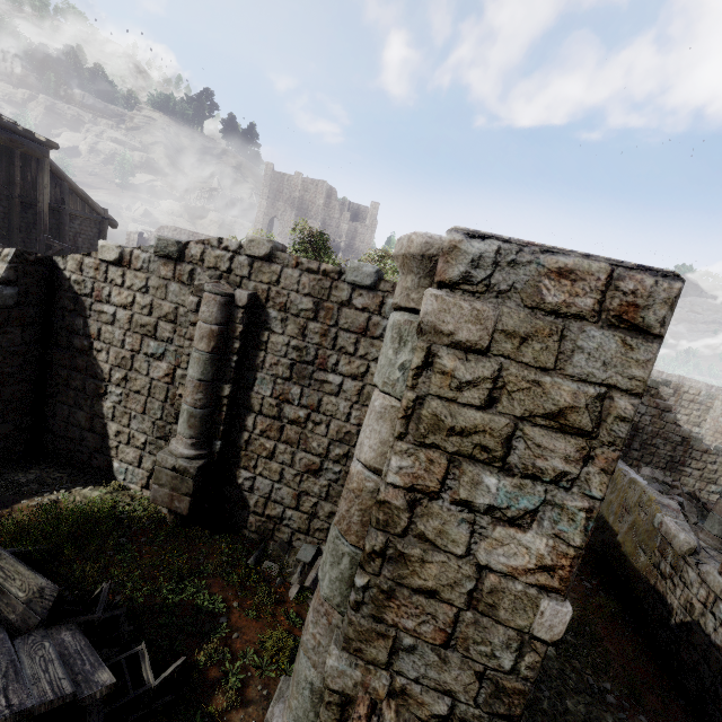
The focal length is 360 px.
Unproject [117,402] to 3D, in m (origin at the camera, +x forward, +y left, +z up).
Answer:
(8.88, 5.98, -1.01)

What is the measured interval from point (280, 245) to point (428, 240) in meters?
6.07

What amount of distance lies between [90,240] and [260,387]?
2094 centimetres

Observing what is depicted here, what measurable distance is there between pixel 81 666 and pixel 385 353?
5721 millimetres

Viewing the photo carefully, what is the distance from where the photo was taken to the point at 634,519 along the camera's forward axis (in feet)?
34.5

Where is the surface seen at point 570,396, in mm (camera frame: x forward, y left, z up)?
(2105, -1221, -207)

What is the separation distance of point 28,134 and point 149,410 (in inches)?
612

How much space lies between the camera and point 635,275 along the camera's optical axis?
77.5 inches

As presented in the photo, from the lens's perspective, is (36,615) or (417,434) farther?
(36,615)

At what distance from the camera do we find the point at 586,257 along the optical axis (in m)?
2.00

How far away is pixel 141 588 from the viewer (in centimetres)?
657

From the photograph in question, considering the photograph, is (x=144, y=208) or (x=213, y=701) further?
(x=144, y=208)

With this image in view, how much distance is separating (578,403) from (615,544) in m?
12.3

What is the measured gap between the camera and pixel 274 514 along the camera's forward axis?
27.5 ft

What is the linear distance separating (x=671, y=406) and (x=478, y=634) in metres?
18.4

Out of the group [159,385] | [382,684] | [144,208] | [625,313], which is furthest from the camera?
[144,208]

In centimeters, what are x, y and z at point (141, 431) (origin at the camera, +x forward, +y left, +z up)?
(886, 538, -173)

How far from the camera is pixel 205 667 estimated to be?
5582 mm

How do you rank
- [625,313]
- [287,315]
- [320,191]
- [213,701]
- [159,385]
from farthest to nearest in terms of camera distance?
[320,191] > [159,385] > [287,315] > [213,701] > [625,313]

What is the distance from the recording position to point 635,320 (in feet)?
6.55

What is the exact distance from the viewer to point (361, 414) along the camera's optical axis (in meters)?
7.65

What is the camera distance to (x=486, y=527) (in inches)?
90.3

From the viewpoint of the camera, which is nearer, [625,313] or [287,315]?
[625,313]
